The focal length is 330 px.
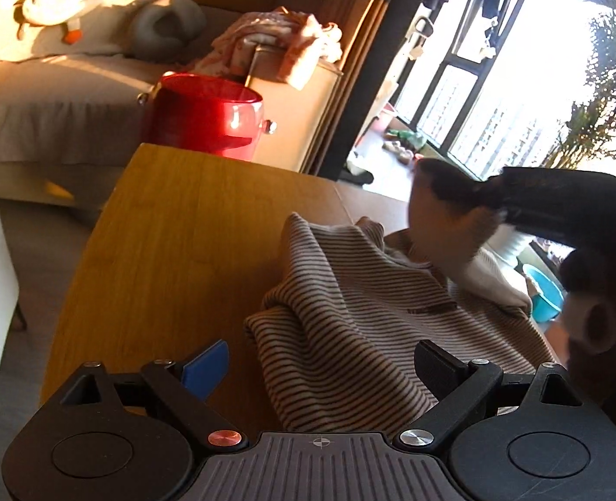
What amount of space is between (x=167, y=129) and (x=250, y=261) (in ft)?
1.34

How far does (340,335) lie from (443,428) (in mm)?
124

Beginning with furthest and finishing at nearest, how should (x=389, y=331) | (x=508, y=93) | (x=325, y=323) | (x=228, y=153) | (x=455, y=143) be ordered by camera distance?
(x=455, y=143) > (x=508, y=93) > (x=228, y=153) > (x=389, y=331) > (x=325, y=323)

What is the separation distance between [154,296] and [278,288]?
8.8 centimetres

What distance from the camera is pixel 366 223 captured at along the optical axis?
1.058ft

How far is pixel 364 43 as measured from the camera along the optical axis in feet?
3.01

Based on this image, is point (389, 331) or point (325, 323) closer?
point (325, 323)

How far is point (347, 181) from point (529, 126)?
1.68m

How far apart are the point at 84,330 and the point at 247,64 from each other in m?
0.80

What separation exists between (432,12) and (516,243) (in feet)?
10.48

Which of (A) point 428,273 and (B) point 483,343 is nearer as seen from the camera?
(B) point 483,343

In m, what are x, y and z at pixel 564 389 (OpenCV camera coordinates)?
(0.075, 0.040, 0.067)

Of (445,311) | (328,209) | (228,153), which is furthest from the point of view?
(228,153)

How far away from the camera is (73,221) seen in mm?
873

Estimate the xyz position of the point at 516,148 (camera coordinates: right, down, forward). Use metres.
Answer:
(1.719, -0.874, 2.217)

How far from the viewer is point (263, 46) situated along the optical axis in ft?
2.38

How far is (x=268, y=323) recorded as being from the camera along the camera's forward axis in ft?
0.62

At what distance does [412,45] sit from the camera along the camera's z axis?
159.0cm

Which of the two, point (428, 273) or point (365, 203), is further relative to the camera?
point (365, 203)

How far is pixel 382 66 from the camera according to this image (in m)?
1.28

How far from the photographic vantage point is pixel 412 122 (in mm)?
3524

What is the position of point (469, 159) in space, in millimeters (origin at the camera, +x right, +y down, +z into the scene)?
(1509, -870, 2719)

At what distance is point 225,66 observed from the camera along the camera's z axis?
789 millimetres
